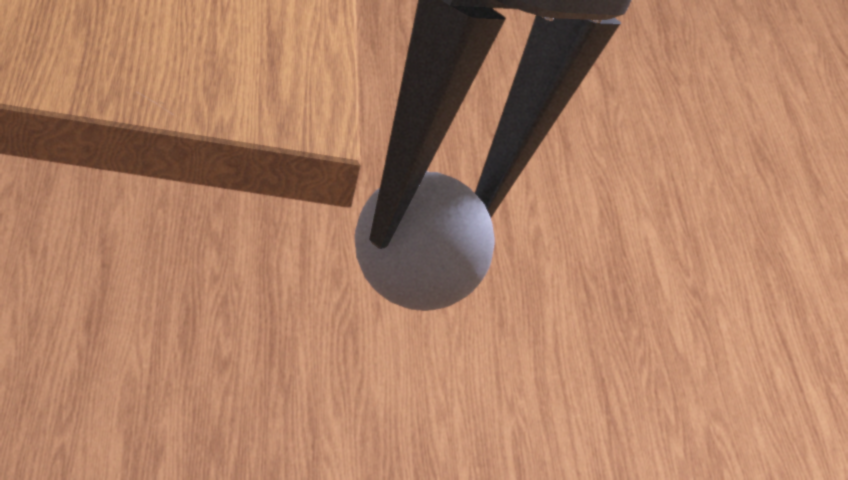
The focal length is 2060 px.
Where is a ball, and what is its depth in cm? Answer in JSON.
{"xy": [429, 246], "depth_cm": 80.8}
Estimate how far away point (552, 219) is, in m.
2.582
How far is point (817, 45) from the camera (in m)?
3.218
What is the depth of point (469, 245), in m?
0.814
